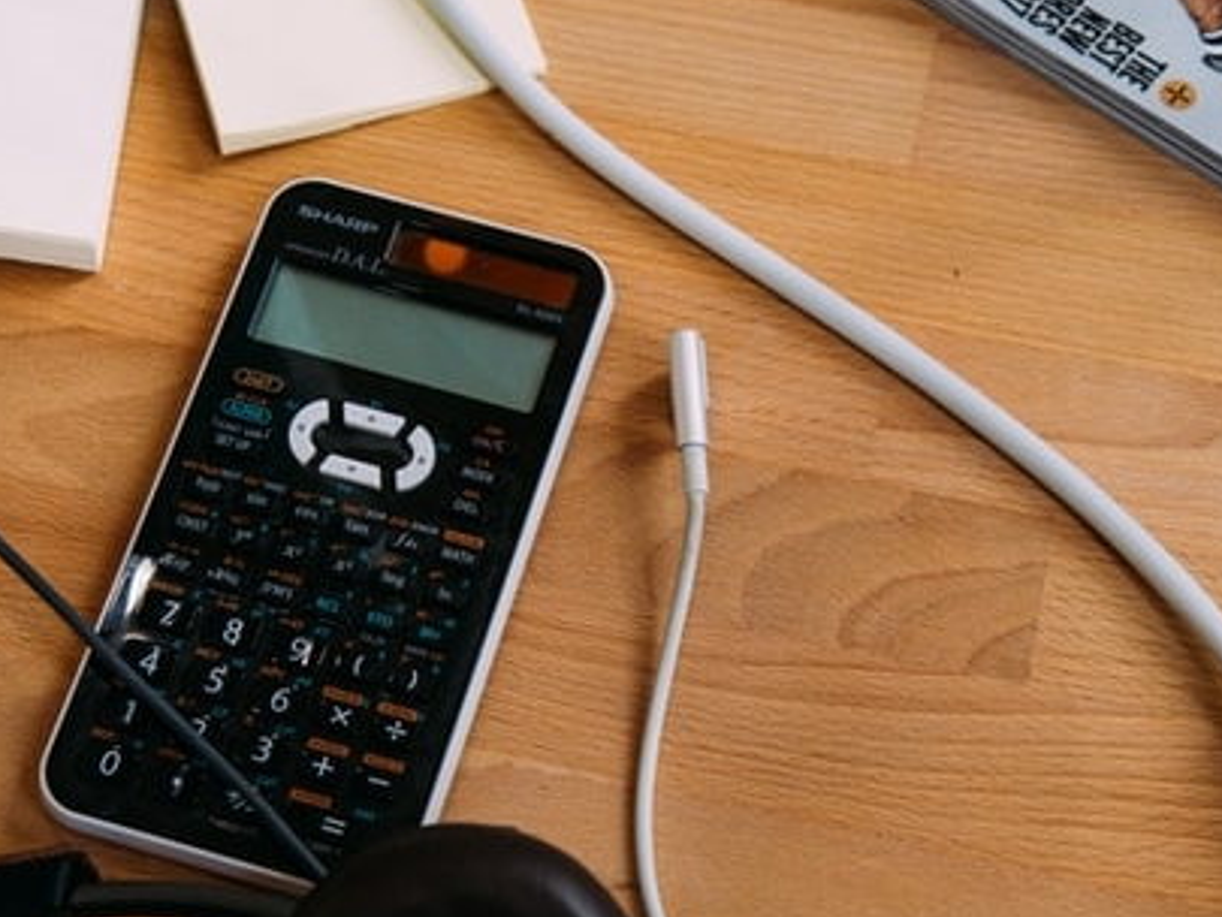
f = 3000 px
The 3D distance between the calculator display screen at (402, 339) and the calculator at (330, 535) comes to 0.050 metres.
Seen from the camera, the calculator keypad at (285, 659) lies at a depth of 0.640 metres.
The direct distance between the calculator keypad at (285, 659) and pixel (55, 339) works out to 0.102 metres.
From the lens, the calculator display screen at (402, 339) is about 0.667 metres away.
